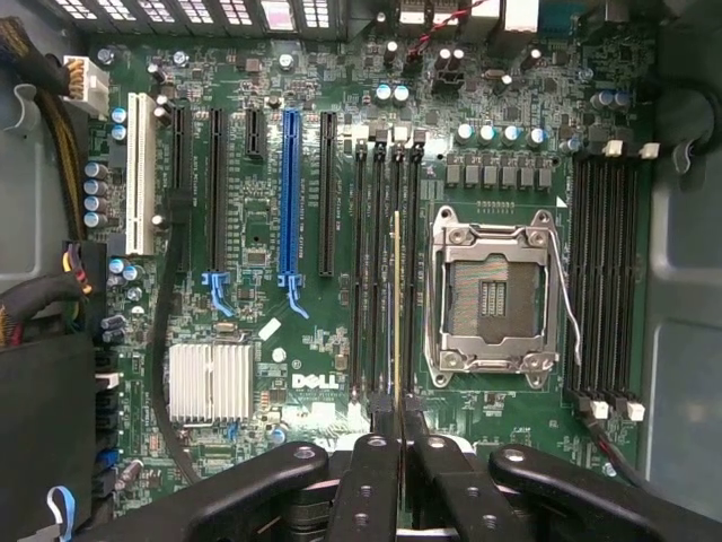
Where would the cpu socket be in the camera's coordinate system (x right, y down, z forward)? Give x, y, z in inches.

(3.0, 0.0, 9.9)

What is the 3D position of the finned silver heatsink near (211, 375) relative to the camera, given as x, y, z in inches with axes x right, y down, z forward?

(-3.3, 2.2, 9.7)

